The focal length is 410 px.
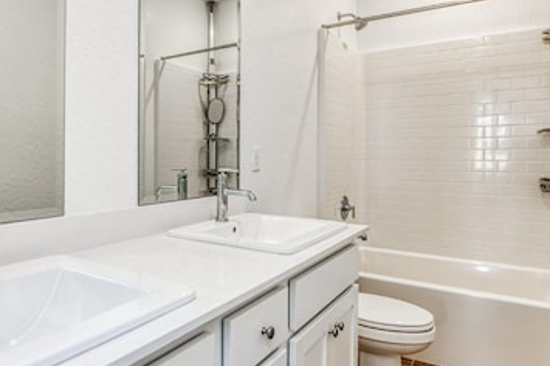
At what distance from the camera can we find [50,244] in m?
1.00

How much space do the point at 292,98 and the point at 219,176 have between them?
0.90 meters

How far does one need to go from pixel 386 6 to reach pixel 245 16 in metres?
1.85

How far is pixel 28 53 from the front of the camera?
0.97 metres

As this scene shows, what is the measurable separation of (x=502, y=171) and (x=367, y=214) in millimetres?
962

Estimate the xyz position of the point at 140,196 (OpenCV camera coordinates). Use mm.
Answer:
(-431, 39, 1275)

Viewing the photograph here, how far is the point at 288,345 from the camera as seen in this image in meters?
1.10

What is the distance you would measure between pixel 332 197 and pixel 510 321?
1.12m

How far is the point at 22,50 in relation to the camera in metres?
0.96

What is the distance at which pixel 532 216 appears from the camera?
2.85 meters

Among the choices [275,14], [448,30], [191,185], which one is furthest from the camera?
[448,30]

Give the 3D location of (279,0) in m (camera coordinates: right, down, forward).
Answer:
(0.01, -0.96, 2.12)

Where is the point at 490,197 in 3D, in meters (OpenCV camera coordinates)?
(1.44, 0.09, 2.98)

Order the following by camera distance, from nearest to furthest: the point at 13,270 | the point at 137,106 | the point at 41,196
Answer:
1. the point at 13,270
2. the point at 41,196
3. the point at 137,106

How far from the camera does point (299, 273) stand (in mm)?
1147

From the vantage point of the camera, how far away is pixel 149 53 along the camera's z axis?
1.29 metres

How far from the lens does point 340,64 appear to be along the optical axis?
113 inches

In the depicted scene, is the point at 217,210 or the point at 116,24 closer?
the point at 116,24

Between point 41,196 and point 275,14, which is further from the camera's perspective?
point 275,14

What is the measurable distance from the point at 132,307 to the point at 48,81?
2.23 ft

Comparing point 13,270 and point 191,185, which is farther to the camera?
point 191,185

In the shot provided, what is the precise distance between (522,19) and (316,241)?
251 cm

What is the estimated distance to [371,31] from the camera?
130 inches
